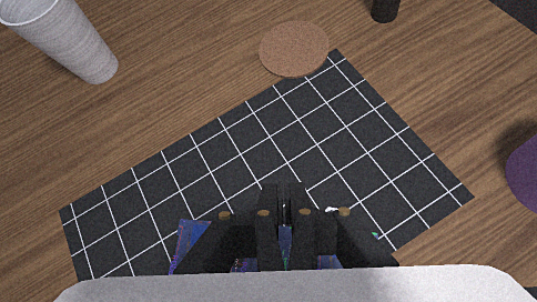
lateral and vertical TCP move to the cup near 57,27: Left: 23.6 cm, up: 9.9 cm.
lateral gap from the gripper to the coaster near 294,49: Right: 1.8 cm.
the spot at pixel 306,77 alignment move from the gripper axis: Right: 3.2 cm, up: 4.6 cm.
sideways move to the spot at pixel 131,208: Left: 16.4 cm.
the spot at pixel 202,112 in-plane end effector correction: Left: 9.5 cm, up: 0.5 cm.
